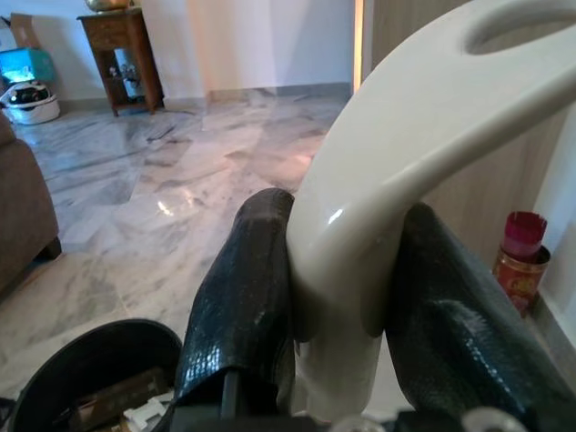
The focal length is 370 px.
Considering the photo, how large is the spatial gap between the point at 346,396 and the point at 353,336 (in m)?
0.03

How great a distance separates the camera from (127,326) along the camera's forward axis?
777 millimetres

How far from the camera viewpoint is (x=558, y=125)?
89.2 cm

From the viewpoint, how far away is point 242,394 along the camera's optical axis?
0.07 m

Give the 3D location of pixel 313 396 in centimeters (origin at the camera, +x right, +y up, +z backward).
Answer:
(0.6, -4.5, -9.3)

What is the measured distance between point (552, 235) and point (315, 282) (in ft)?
3.69

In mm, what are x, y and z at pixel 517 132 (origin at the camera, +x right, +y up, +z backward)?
(43, 16, -69)

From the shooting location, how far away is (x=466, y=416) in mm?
72

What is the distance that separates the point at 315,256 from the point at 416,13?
927mm

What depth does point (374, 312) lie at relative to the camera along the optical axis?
6.9cm

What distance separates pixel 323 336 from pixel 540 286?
1.15 metres

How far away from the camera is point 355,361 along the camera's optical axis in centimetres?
8.1

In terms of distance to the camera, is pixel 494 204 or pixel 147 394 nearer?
pixel 147 394

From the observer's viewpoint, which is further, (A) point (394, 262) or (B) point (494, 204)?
(B) point (494, 204)

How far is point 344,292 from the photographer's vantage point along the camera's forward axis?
63 millimetres

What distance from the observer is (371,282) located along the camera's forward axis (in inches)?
2.49

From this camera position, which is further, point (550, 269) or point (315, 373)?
point (550, 269)

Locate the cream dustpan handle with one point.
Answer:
(398, 171)
